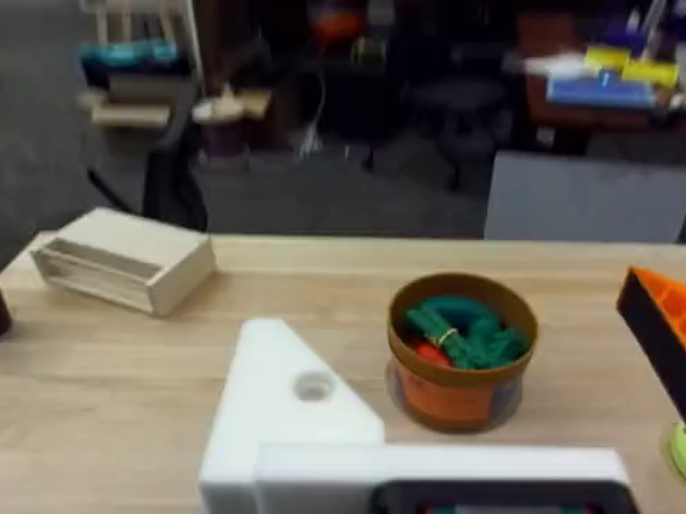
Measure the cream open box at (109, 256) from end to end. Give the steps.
Actual size ~ 20.0 cm
Opposite edges: (48, 240), (205, 281)
Size in pixels = sqrt((205 - 48)**2 + (281 - 240)**2) = 162 px
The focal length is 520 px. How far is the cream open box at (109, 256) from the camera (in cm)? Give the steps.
Depth = focal length * actual size / size in pixels = 520 * 20.0 / 162 = 64.2 cm
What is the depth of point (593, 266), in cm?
71.3
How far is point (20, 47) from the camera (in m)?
4.757
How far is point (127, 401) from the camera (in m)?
0.518
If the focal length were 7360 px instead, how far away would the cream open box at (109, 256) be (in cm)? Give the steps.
Depth = focal length * actual size / size in pixels = 7360 * 20.0 / 162 = 908.6 cm
